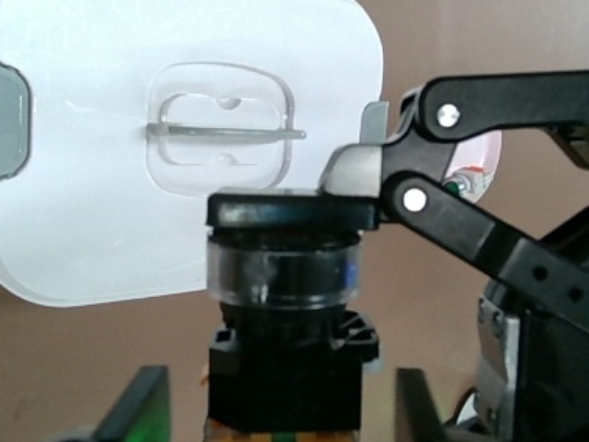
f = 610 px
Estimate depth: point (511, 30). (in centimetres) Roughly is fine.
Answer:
89cm.
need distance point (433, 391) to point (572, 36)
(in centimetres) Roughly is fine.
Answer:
64cm.
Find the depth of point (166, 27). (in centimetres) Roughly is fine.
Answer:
40cm.
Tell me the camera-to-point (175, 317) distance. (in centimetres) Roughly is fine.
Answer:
63cm.
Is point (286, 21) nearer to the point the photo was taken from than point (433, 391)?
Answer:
Yep.
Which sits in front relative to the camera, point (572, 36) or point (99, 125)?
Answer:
Point (99, 125).
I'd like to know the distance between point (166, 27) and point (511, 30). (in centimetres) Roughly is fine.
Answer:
67cm.
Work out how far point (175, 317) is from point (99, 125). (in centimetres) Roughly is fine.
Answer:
29cm.
